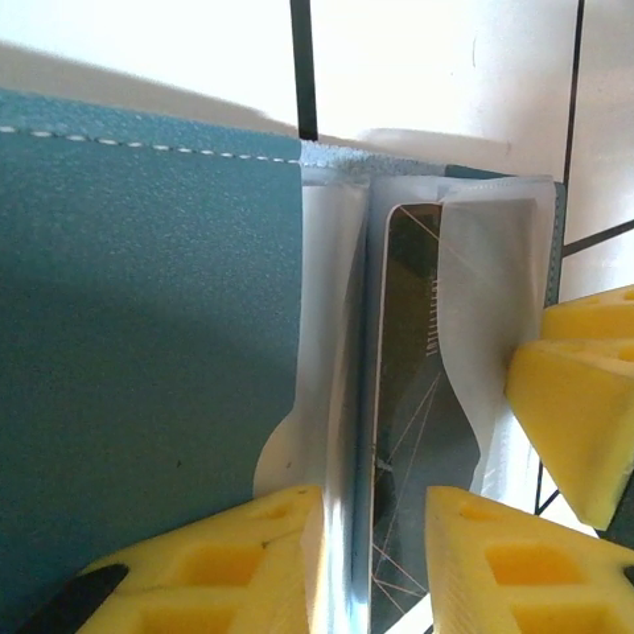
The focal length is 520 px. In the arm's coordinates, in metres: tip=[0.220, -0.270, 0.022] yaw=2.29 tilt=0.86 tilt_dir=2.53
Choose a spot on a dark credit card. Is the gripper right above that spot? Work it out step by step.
Dark credit card: pixel (407, 398)
Spot straight below the gripper: (359, 502)
Gap right in the picture ≈ 0.011 m
Gap up in the picture ≈ 0.018 m
Picture right, in the arm's axes = (cos(yaw), sin(yaw)) = (cos(2.29), sin(2.29)) = (-0.659, 0.752)
Picture up, in the arm's axes = (-sin(yaw), cos(yaw)) = (-0.752, -0.659)
Move = gap right × picture right + gap up × picture up = 0.011 × (-0.659, 0.752) + 0.018 × (-0.752, -0.659) = (-0.021, -0.004) m
New position = tip + move = (0.220, -0.270) + (-0.021, -0.004) = (0.199, -0.274) m
Distance to move = √((-0.021)² + (-0.004)²) = 0.021 m
Lined up (within 0.02 m)? 0.021 ≥ 0.02, so no
